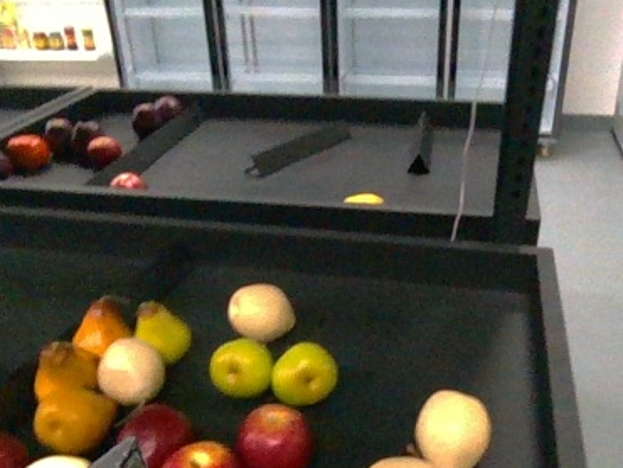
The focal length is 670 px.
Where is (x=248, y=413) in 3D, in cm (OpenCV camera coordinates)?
(-7.3, 20.8, 76.6)

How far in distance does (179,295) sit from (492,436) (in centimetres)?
51.1

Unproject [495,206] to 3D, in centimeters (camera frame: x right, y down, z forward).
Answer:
(27.7, -4.1, 100.2)

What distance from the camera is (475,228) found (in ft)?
3.404

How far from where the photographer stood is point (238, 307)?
0.872 meters

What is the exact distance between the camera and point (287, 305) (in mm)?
893

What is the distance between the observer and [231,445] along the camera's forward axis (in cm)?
71.4

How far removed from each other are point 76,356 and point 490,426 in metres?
0.479

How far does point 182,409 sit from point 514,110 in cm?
59.6

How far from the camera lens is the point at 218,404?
0.783 metres

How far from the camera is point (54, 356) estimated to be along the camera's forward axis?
0.765 metres

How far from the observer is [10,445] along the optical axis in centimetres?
65.8

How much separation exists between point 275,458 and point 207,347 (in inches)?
10.70

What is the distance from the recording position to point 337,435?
2.386ft

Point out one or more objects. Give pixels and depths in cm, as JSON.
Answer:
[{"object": "mango", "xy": [74, 420], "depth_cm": 70.2}]
